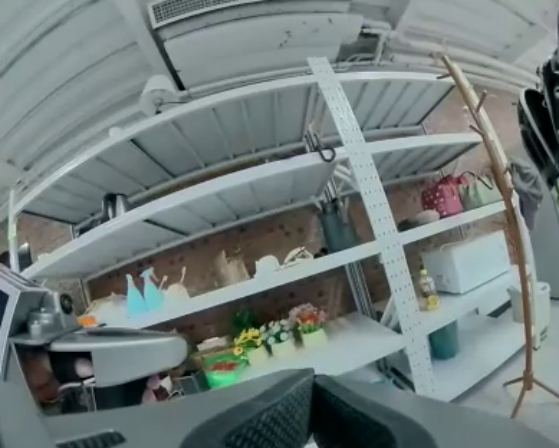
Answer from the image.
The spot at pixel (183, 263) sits 57.7 inches from the camera.
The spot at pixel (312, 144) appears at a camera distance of 60.5 inches.
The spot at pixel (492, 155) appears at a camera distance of 24.7 inches.
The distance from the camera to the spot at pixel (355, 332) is 38.1 inches.
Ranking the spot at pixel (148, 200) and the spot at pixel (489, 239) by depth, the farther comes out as the spot at pixel (148, 200).
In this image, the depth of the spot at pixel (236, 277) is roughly 42.2 inches.
